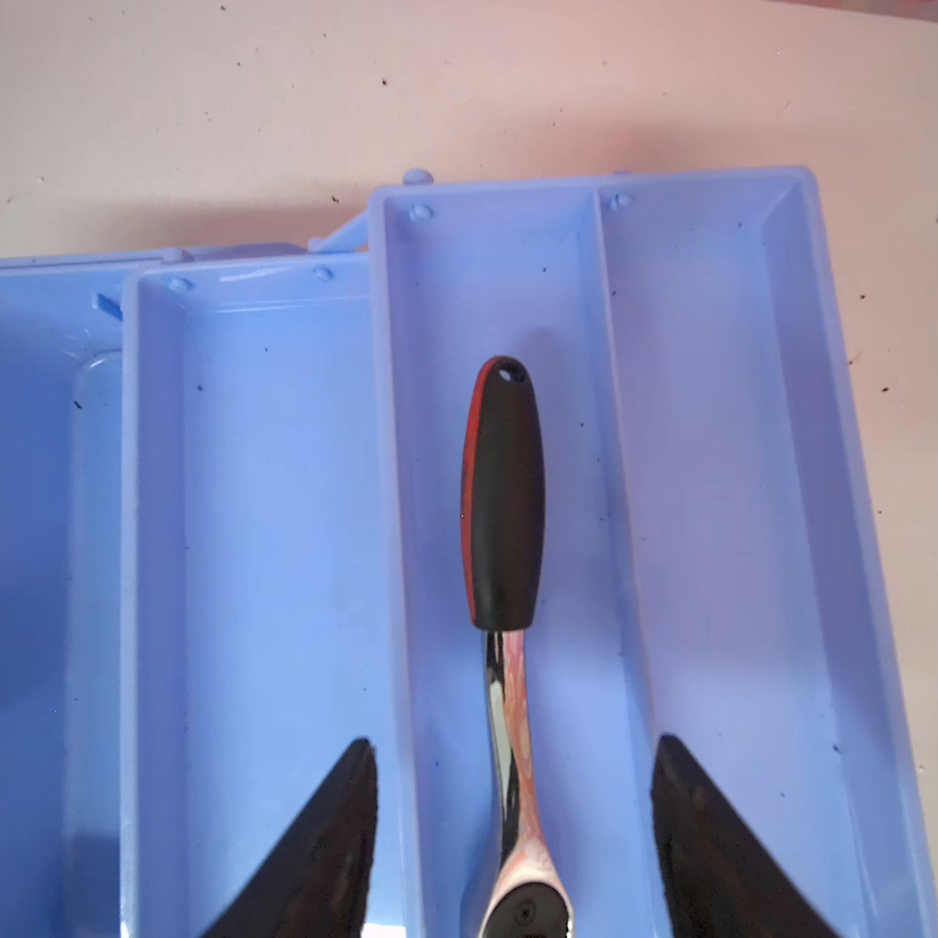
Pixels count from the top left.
the black-and-red ratchet @ (505, 495) camera depth:
136 millimeters
end effector line-up move for the black-and-red ratchet @ (505, 495):
right: 1 millimeter and up: 21 millimeters
